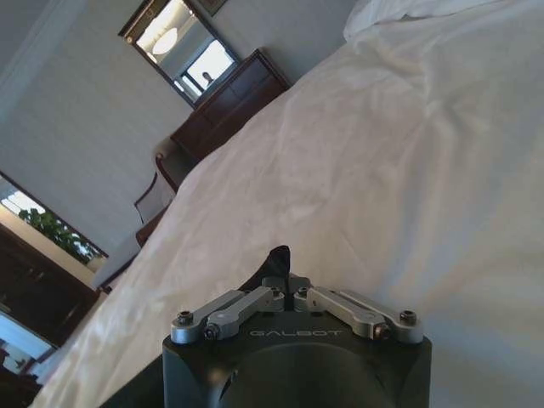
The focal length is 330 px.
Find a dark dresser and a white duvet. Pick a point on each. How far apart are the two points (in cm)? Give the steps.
Dark dresser: pixel (256, 82), depth: about 293.4 cm
White duvet: pixel (395, 167), depth: about 32.1 cm
Offset in the image plane: about 107.9 cm
Depth offset = 293.4 - 32.1 = 261.3 cm
Total distance = sqrt(offset in the image plane^2 + depth offset^2) = sqrt(107.9^2 + 261.3^2) = 282.7 cm
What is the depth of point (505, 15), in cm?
40.8
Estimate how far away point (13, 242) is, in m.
4.43
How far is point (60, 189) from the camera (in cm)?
407.2
